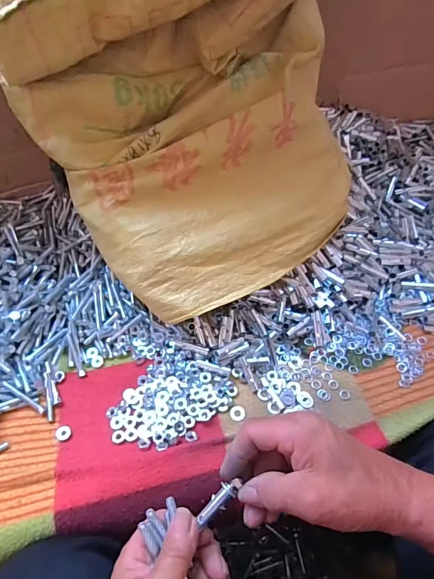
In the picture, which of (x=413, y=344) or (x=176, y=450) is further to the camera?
(x=413, y=344)

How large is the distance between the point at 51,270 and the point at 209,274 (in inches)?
9.13

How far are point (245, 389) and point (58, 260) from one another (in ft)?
1.041

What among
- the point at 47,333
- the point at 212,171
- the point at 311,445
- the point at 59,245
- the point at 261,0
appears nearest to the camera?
the point at 311,445

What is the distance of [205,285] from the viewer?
44.7 centimetres

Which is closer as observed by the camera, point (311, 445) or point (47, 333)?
point (311, 445)

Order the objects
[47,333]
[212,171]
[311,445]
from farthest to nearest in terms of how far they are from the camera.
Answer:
[47,333], [212,171], [311,445]

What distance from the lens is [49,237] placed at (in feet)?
1.810

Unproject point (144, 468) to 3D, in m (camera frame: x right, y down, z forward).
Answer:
(-0.076, 0.186, 0.395)

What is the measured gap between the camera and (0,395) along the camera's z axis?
17.42 inches

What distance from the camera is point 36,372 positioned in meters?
0.464

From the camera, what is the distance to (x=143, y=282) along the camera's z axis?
1.437ft

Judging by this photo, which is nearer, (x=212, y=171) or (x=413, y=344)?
(x=212, y=171)

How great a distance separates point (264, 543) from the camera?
2.024ft

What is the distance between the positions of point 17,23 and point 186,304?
307 mm

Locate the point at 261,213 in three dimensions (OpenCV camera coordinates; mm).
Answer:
(53, -92, 457)

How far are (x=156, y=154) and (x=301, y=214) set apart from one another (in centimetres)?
18.9

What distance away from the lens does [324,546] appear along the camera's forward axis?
0.629 meters

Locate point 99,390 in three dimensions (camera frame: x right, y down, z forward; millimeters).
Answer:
(-143, 123, 462)

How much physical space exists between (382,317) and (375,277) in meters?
0.060

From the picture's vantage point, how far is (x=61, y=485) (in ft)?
1.284

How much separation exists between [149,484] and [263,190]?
0.366m

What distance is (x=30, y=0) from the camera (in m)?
0.329
